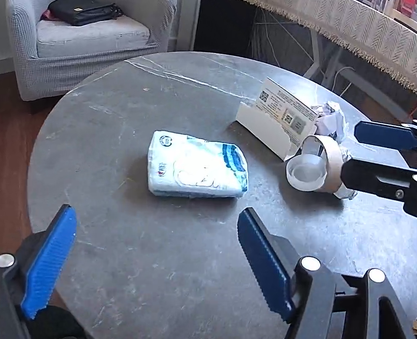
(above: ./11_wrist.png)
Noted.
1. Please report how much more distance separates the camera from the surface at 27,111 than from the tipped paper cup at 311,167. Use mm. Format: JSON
{"value_mm": 721}
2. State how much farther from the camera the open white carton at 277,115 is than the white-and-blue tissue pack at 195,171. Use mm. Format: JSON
{"value_mm": 77}
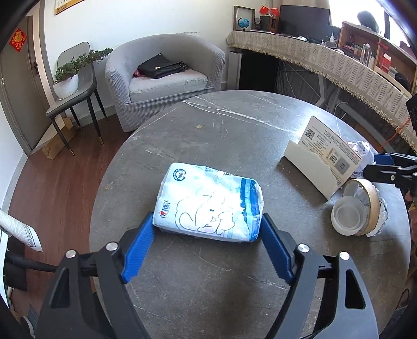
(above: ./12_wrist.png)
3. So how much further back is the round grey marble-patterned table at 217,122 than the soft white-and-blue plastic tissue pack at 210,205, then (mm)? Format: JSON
{"value_mm": 102}
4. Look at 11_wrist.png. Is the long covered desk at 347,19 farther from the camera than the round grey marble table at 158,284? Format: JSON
{"value": true}
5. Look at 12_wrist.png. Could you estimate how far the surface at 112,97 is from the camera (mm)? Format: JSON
{"value_mm": 709}
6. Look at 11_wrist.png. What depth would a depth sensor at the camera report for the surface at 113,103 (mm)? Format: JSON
{"value_mm": 258}
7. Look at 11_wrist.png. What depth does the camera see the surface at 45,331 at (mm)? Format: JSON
{"value_mm": 389}
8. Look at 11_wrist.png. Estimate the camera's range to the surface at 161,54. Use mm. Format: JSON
{"value_mm": 377}
